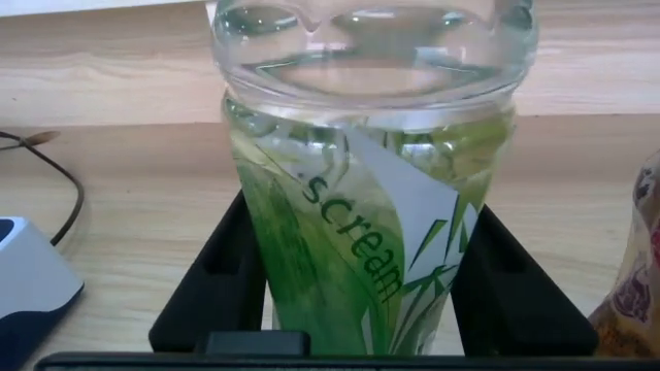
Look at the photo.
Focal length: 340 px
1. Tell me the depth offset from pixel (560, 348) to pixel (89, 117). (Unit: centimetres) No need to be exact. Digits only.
43
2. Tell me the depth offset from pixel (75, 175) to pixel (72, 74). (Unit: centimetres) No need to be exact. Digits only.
8
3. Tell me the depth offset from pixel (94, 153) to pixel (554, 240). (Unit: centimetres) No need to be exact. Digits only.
-18
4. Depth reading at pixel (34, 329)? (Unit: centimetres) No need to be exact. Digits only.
20
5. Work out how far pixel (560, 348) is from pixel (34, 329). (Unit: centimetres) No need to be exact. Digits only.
27
